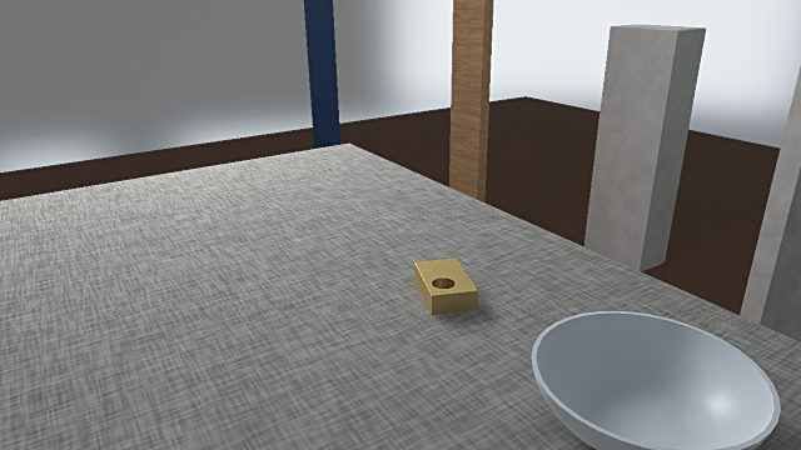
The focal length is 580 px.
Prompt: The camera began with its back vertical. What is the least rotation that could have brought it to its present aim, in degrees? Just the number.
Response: 23

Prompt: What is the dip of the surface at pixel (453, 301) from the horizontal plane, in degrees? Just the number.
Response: 90

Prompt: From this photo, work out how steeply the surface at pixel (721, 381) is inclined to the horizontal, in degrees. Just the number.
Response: 53

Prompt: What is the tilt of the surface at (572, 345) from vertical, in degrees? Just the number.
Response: 32

